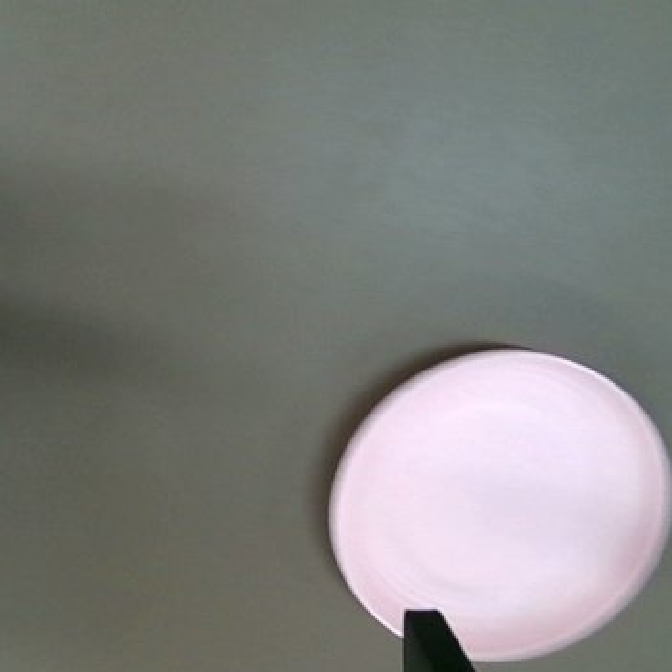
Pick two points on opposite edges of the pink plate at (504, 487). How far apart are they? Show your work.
Actual size ≈ 20.1 cm
Opposite edges: (345, 452), (658, 554)
Apparent size = √((658 − 345)² + (554 − 452)²) = 329 px
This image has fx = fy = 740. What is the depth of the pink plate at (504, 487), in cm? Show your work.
Depth = focal length × actual size ÷ apparent size = 740 × 20.1 ÷ 329 = 45.2 cm
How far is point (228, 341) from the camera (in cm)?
43.1
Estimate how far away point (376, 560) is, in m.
0.452
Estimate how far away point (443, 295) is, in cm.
42.3
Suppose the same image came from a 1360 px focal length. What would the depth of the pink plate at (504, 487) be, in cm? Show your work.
Depth = focal length × actual size ÷ apparent size = 1360 × 20.1 ÷ 329 = 83.1 cm
